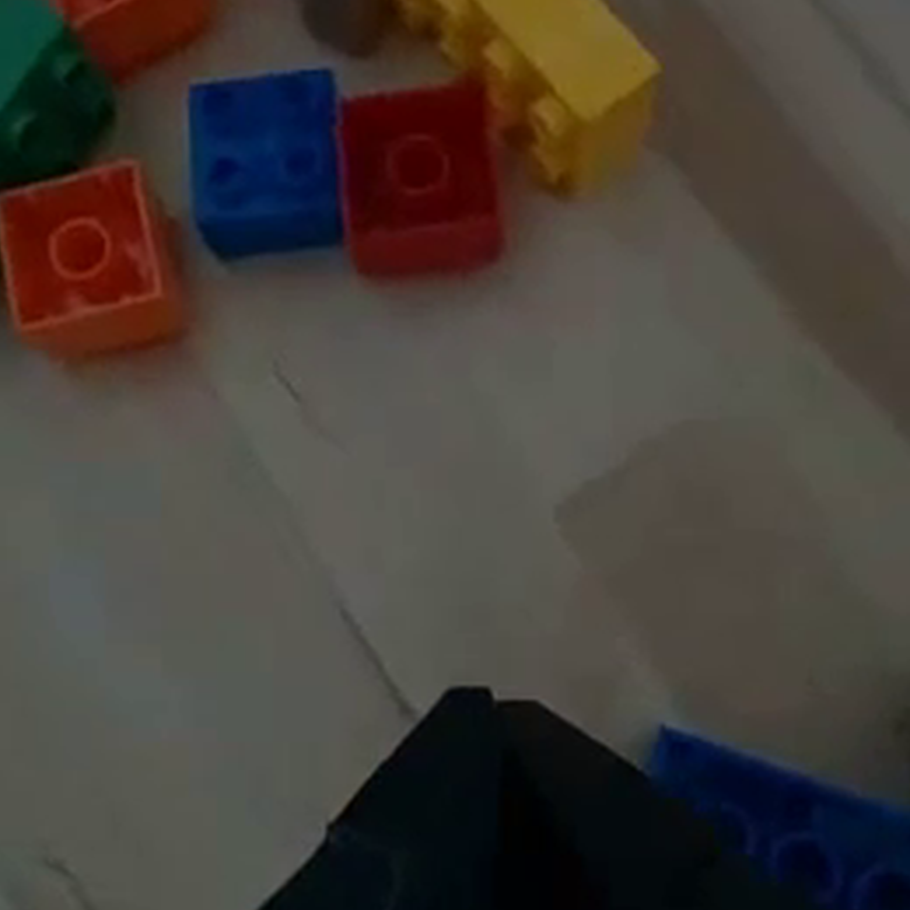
Prompt: If this image were shown on a transparent display and viewed from its front, is the orange brick near column 92, row 281 to the left or right of the small blue studded brick near column 264, row 117? Format: JSON
Response: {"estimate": "left"}

Prompt: If this photo were turned upside down, which would then appear lower in it: the orange brick near column 92, row 281 or the small blue studded brick near column 264, row 117? Format: JSON
Response: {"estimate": "the small blue studded brick"}

Prompt: If the robot finishes with the orange brick near column 92, row 281 and moves on to the small blue studded brick near column 264, row 117, is its sideways motion in the image to the left or right? Format: JSON
Response: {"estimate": "right"}

Prompt: Turn the image a quarter turn counterclockwise. Which of the orange brick near column 92, row 281 or the small blue studded brick near column 264, row 117 would then be further right? Format: JSON
Response: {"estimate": "the orange brick"}

